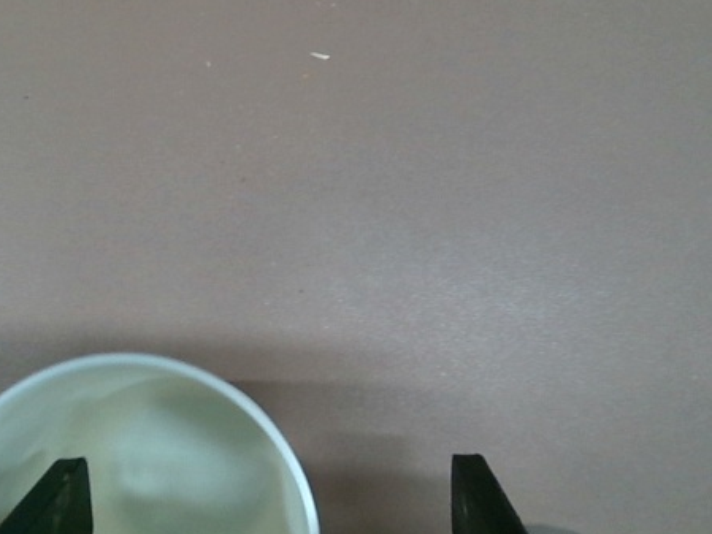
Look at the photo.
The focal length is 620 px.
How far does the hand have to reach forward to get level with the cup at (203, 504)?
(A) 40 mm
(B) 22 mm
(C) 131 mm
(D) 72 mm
B
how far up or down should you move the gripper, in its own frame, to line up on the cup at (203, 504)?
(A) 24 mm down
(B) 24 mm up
A
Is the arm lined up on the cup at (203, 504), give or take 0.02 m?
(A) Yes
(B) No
B
